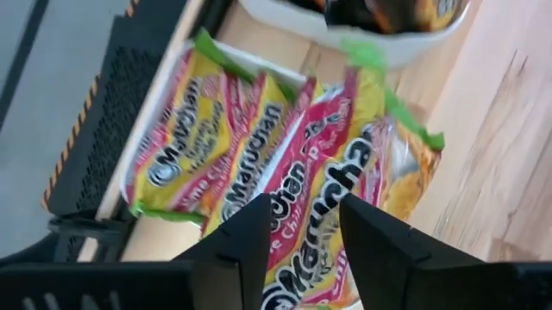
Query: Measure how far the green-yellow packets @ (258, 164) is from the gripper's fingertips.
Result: 90 mm
